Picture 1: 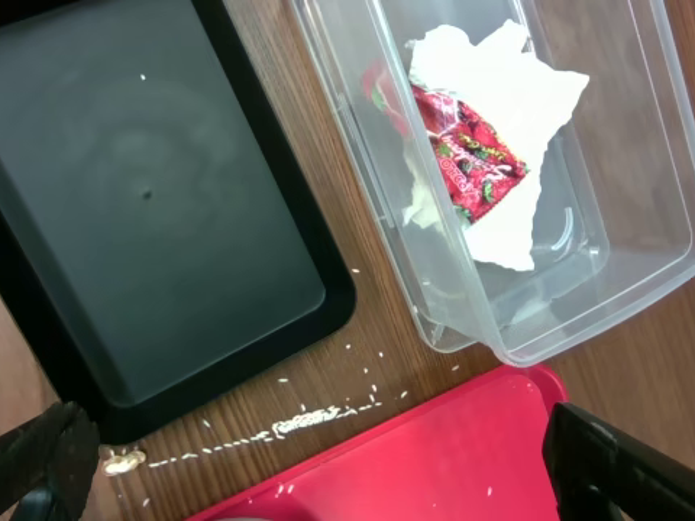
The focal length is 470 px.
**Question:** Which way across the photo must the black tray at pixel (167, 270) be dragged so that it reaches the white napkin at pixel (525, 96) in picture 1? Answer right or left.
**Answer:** right

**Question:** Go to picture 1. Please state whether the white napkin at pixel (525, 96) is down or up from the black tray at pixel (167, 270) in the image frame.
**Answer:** up

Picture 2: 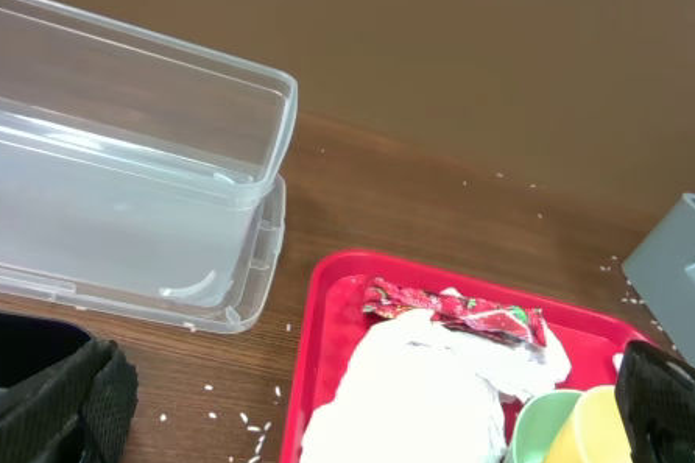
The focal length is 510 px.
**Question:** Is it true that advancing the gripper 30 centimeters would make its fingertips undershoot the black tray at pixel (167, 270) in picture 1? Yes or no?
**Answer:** no

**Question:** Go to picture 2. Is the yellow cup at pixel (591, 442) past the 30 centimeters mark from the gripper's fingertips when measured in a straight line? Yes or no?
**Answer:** no

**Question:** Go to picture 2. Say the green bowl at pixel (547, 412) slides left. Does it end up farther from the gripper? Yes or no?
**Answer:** no

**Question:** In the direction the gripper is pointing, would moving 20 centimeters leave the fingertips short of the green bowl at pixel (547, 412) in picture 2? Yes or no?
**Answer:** no

